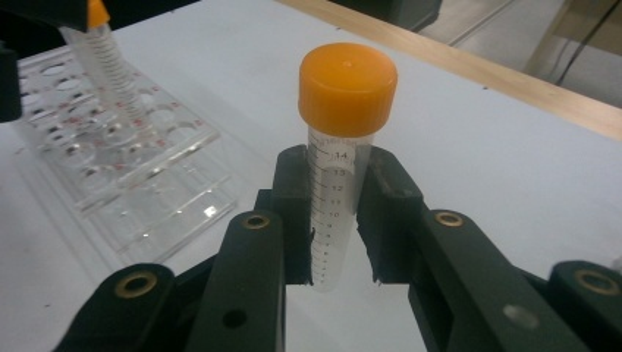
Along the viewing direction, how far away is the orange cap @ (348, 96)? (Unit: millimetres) It's 53 millimetres away.
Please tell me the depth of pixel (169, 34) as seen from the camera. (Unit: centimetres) Pixel (169, 34) sits about 39.9 centimetres away.
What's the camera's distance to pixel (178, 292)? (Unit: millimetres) 61 millimetres.
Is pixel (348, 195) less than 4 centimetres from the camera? no
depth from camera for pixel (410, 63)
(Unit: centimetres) Roughly 36.7 centimetres.
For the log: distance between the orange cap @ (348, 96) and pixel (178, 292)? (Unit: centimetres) Approximately 4.9 centimetres.
